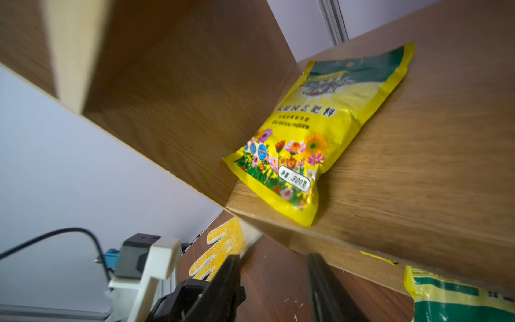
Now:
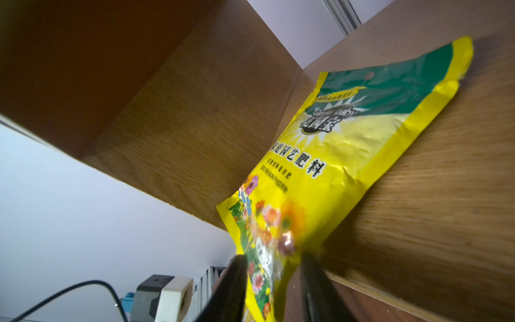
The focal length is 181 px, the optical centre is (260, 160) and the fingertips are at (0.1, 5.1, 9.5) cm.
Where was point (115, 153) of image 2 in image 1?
[120, 113]
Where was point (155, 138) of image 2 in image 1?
[161, 104]
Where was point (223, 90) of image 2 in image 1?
[227, 67]
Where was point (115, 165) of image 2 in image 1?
[119, 125]
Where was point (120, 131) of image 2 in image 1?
[126, 91]
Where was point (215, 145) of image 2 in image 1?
[216, 121]
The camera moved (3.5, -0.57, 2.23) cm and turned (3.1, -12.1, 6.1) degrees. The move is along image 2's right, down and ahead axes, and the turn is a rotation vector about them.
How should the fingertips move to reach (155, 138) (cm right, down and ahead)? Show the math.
Same point in image 1: (161, 104)
Lens distortion: small
With the camera's turn undone = (161, 104) rotated by (-3.1, 12.1, -6.1) degrees = (203, 127)
Shift in x = 203 - 155 = 48 px
Pixels from centre = 203 - 260 = -57 px
Depth = (focal length · move right - pixels from centre · move ahead) / shift = (181 · 3.5 - (-57) · 2.23) / 48 = (633.5 - (-127.11)) / 48 = 760.61 / 48 = 15.8 cm
Right of the camera ≈ -9.2 cm
Down from the camera ≈ -1.8 cm
From the fingertips = (right, down, depth) - fingertips = (-9.2, -1.8, 15.8) - (0.1, 5.1, 9.5) = (-9.3, -6.9, 6.3) cm
If I closed now, would that point be between the fingertips? no
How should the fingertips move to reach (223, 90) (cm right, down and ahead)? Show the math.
Same point in image 1: (227, 67)
Lens distortion: small
With the camera's turn undone = (227, 67) rotated by (-3.1, 12.1, -6.1) degrees = (257, 83)
Shift in x = 257 - 223 = 34 px
Pixels from centre = 257 - 260 = -3 px
Depth = (focal length · move right - pixels from centre · move ahead) / shift = (181 · 3.5 - (-3) · 2.23) / 34 = (633.5 - (-6.69)) / 34 = 640.19 / 34 = 18.8 cm
Right of the camera ≈ -3.8 cm
Down from the camera ≈ -6.9 cm
From the fingertips = (right, down, depth) - fingertips = (-3.8, -6.9, 18.8) - (0.1, 5.1, 9.5) = (-3.9, -12.0, 9.3) cm
If I closed now, would that point be between the fingertips? no
